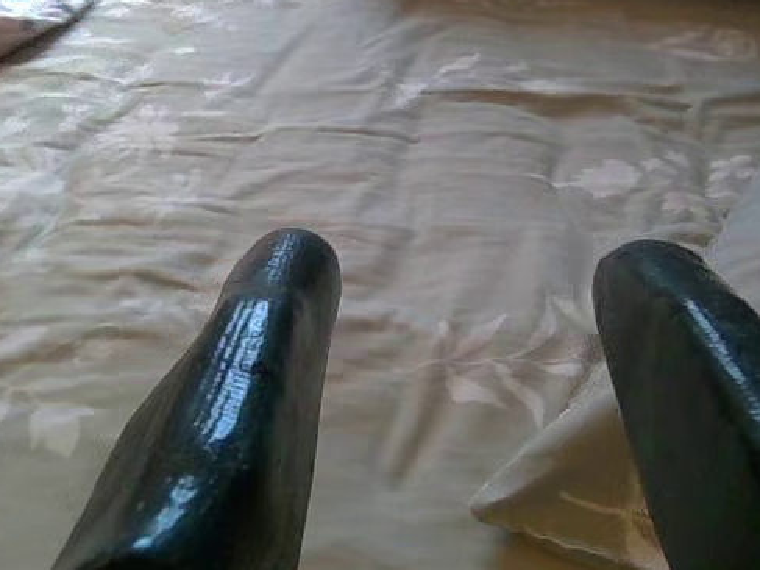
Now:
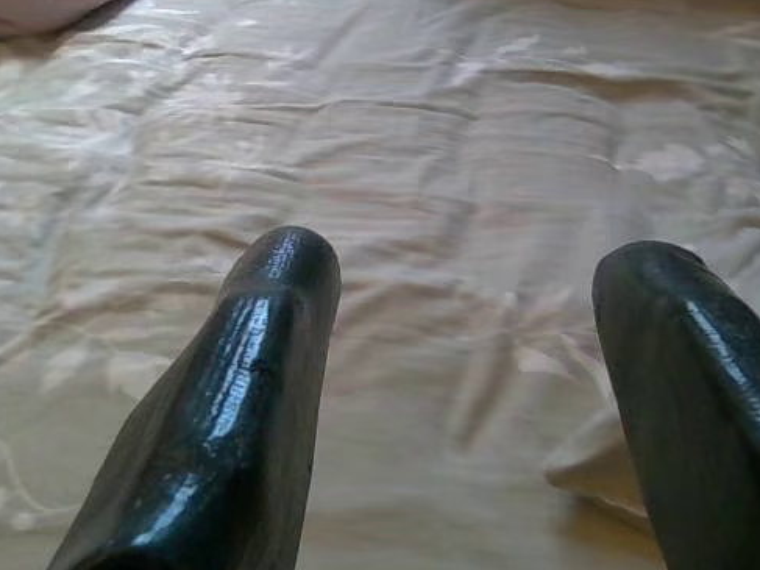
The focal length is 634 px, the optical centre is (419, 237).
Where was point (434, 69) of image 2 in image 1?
[374, 92]
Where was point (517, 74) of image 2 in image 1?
[457, 93]
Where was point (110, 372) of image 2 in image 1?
[32, 427]
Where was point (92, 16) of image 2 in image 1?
[25, 48]
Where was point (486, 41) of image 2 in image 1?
[426, 61]
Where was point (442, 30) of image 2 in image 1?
[383, 51]
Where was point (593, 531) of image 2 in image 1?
[522, 565]
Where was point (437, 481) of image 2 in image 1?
[367, 522]
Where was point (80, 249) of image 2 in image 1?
[6, 296]
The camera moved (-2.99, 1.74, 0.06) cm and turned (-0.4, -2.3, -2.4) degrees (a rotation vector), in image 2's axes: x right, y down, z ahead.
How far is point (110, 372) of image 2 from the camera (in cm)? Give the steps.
Same point in image 1: (32, 427)
Lens distortion: small
Without the rotation = (32, 427) rotated by (0.4, 2.3, 2.4) degrees = (60, 402)
Shift in x = 60 - 110 = -50 px
Pixels from centre = 60 - 419 = -359 px
Depth = (focal length × move right - pixels from centre × move ahead) / shift = (634 × (-2.99) - (-359) × 0.06) / (-50) = (-1895.66 - (-21.54)) / (-50) = -1874.12 / (-50) = 37.5 cm
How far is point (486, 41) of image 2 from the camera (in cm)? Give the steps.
Same point in image 1: (426, 61)
Lens distortion: small
Without the rotation = (426, 61) rotated by (0.4, 2.3, 2.4) degrees = (459, 57)
Shift in x = 459 - 486 = -27 px
Pixels from centre = 459 - 419 = 40 px
Depth = (focal length × move right - pixels from centre × move ahead) / shift = (634 × (-2.99) - 40 × 0.06) / (-27) = (-1895.66 - 2.4) / (-27) = -1898.06 / (-27) = 70.3 cm
